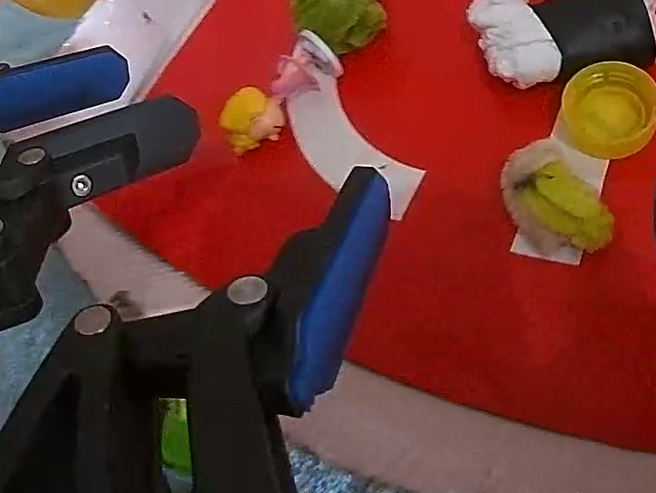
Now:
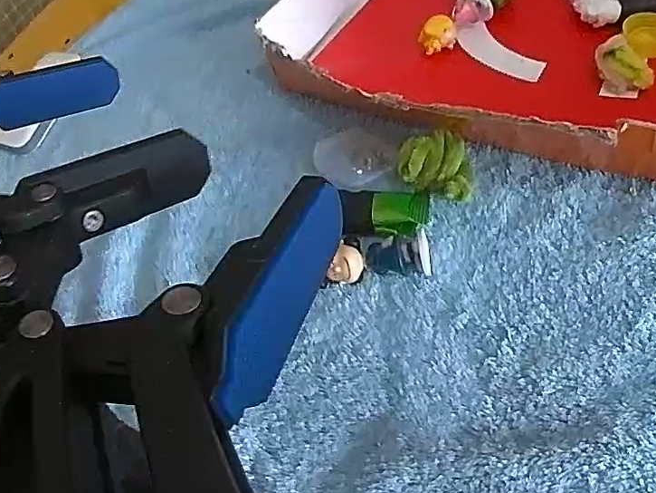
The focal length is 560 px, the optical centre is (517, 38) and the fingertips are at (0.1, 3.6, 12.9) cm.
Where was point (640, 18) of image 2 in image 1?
[596, 73]
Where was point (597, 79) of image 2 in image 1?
[508, 222]
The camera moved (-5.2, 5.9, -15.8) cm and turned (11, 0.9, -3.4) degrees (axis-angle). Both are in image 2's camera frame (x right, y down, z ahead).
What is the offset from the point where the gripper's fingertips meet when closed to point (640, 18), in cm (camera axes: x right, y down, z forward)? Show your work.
Same point in image 1: (596, 73)
Lens distortion: small
Without the rotation = (596, 73) rotated by (-11, -0.9, 3.4) degrees = (584, 188)
Shift in y = 188 - 18 = 170 px
Pixels from centre = 188 - 38 = 150 px
Depth = (focal length · move down - pixels from centre · move ahead) / shift = (560 · 5.9 - 150 · (-15.8)) / 170 = (3304 - (-2370)) / 170 = 5674 / 170 = 33.4 cm
Right of the camera = (x - centre x) · depth / focal length = (640 - 517) · 33.4 / 560 = 7.3 cm
Down from the camera = (y - centre y) · depth / focal length = (18 - 38) · 33.4 / 560 = -1.2 cm
Offset = (right, down, depth) - fingertips = (7.3, -1.2, 33.4) - (0.1, 3.6, 12.9) = (7.2, -4.8, 20.5) cm
Between the fingers? no
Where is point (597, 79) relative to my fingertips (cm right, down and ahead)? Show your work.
Same point in image 1: (508, 222)
Lens distortion: small
Without the rotation = (508, 222) rotated by (-11, -0.9, 3.4) degrees = (483, 350)
Shift in y = 350 - 79 = 271 px
Pixels from centre = 350 - 38 = 312 px
Depth = (focal length · move down - pixels from centre · move ahead) / shift = (560 · 5.9 - 312 · (-15.8)) / 271 = (3304 - (-4929.6)) / 271 = 8233.6 / 271 = 30.4 cm
Right of the camera = (x - centre x) · depth / focal length = (597 - 517) · 30.4 / 560 = 4.3 cm
Down from the camera = (y - centre y) · depth / focal length = (79 - 38) · 30.4 / 560 = 2.2 cm
Offset = (right, down, depth) - fingertips = (4.3, 2.2, 30.4) - (0.1, 3.6, 12.9) = (4.2, -1.4, 17.5) cm
Between the fingers? no
